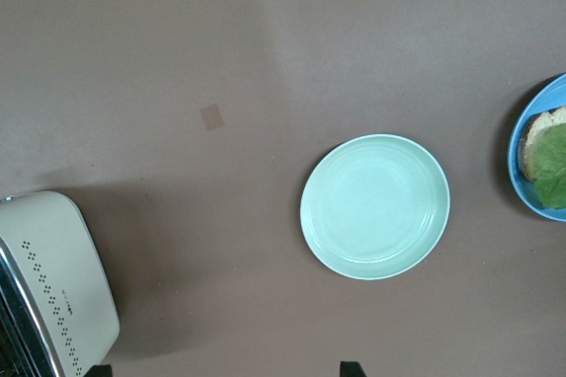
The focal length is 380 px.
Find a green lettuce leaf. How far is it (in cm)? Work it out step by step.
Location: (549, 156)
Opposite edges: (549, 129), (549, 207)
Apparent span = 207 - 129 = 78 px
True span ≈ 10.1 cm
Distance from the camera = focal length · true span / apparent span = 380 · 10.1 / 78 = 49.2 cm
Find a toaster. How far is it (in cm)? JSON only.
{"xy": [18, 269], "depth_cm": 37.7}
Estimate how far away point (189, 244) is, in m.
0.551
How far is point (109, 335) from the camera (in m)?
0.532
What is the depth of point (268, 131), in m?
0.507
